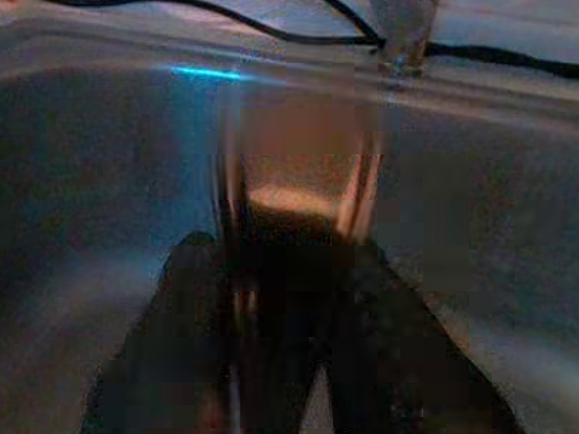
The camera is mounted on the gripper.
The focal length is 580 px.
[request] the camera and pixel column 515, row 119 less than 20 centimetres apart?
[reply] no
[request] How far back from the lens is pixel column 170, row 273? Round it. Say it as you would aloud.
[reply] eight centimetres
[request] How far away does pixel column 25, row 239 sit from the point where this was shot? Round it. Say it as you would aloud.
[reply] thirty-four centimetres
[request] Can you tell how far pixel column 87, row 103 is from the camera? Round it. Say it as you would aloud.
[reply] thirty-five centimetres
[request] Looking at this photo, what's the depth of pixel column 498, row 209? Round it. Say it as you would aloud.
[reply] thirty-eight centimetres
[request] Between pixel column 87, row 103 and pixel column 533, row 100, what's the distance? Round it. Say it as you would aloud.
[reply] twenty-eight centimetres
